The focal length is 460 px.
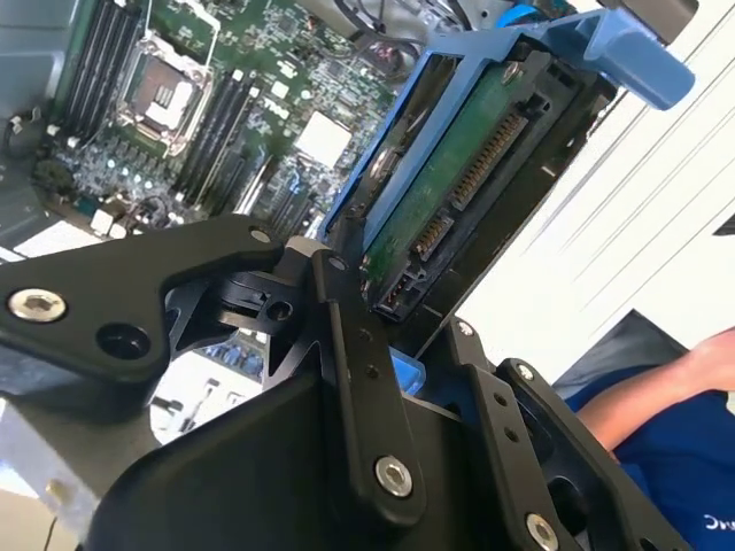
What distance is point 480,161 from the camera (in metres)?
0.111

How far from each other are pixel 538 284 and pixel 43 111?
0.599 meters

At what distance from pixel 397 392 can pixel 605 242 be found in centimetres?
57.2

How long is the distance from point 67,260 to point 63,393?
0.078 ft

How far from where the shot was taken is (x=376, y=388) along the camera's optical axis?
0.264ft

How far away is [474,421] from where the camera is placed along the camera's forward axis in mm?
91

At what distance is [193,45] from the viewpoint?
0.437 m

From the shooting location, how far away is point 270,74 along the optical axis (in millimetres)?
450

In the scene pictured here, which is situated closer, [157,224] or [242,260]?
[242,260]

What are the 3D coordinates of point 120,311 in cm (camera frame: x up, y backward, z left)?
(-0.6, -7.0, 3.8)

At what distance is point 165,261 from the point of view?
85mm

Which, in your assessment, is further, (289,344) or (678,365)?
(678,365)

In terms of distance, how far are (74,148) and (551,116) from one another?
0.528 meters

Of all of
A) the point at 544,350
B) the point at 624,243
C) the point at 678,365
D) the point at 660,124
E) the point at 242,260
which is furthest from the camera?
the point at 678,365

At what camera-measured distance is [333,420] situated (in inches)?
2.90

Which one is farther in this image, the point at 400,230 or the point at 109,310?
the point at 400,230

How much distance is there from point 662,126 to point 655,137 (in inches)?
0.47

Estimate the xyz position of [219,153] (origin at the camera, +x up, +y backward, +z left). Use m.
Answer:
(0.128, -0.483, 0.155)

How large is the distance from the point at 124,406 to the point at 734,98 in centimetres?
63.7

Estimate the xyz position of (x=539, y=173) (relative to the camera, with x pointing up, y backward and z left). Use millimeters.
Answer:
(23, -107, -41)

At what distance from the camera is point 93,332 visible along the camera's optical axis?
6.5 centimetres

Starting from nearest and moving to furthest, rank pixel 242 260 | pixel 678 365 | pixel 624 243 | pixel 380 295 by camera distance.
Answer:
pixel 242 260, pixel 380 295, pixel 624 243, pixel 678 365

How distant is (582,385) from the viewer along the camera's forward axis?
3.384 ft
